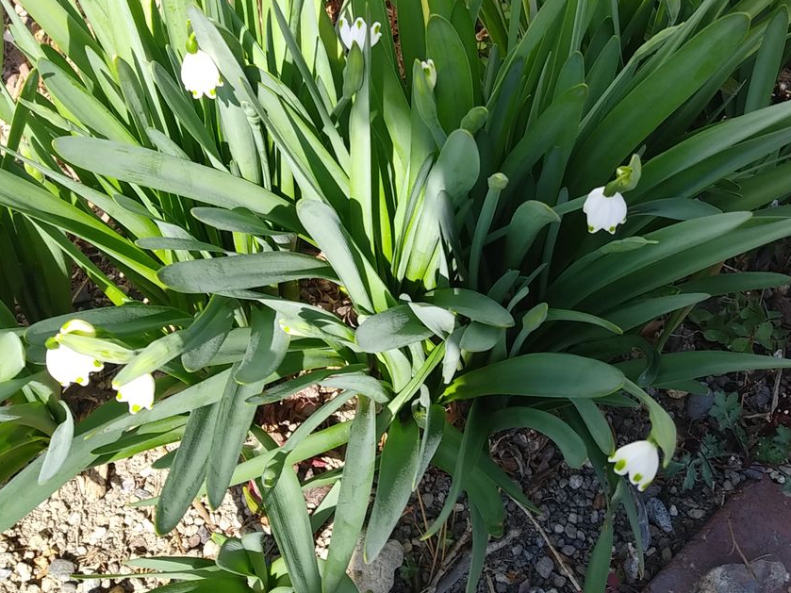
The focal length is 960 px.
Query: What's your best estimate of how long the flower cluster at x=89, y=365 is? Roughly is fine.
Result: 6cm
Query: If you stretched a string from the small weed at x=741, y=325 straight to the flower cluster at x=89, y=365, how long would it be? Roughly is fine.
Result: 46cm
Query: Compare the flower cluster at x=89, y=365 with the gray stone at x=736, y=589: which one is closer to the camera?
Result: the flower cluster
Query: When you look at this picture and think about how far things are from the camera, which would you say is nearer, the small weed at x=741, y=325 or the green strap-shaped leaf at x=351, y=495?
Result: the green strap-shaped leaf
